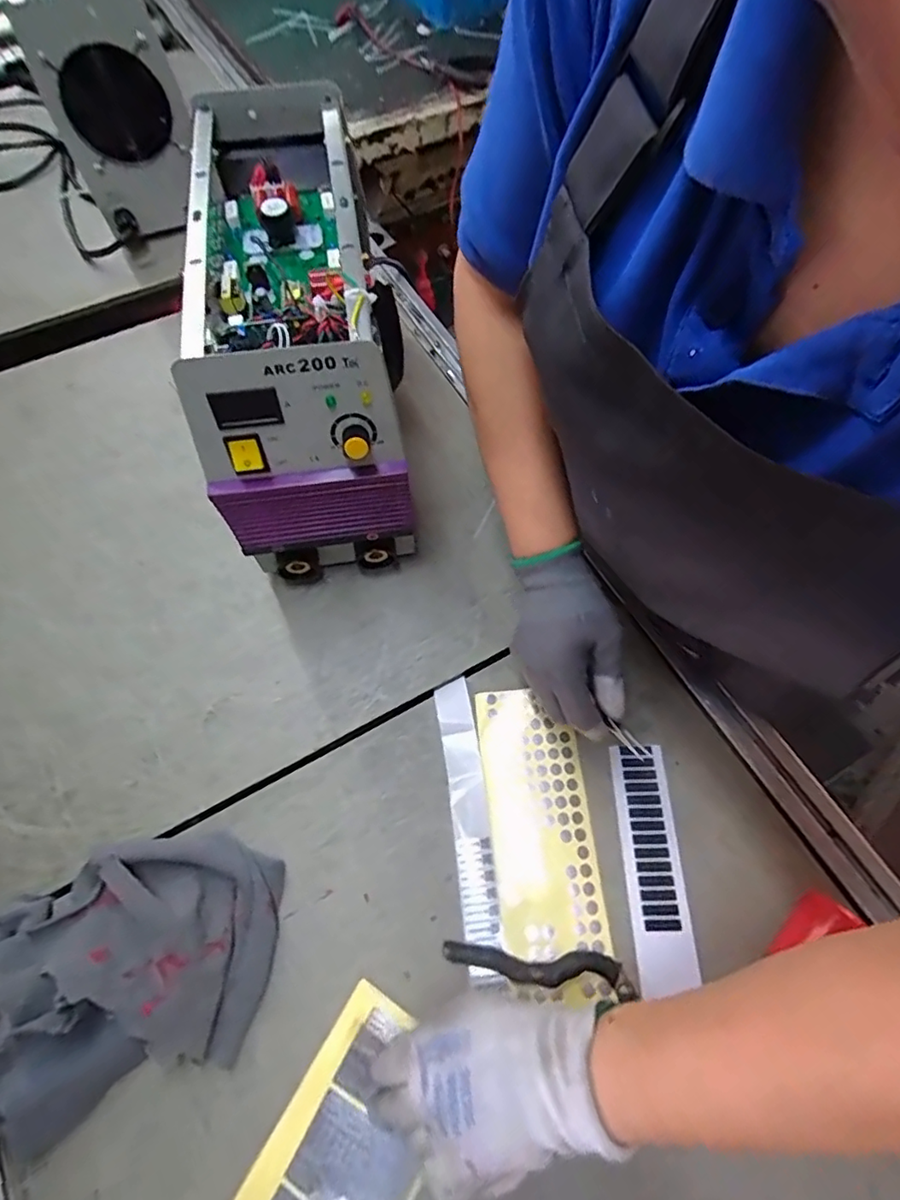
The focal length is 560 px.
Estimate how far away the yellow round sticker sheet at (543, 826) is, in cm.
45.2
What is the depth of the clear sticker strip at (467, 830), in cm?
45.8
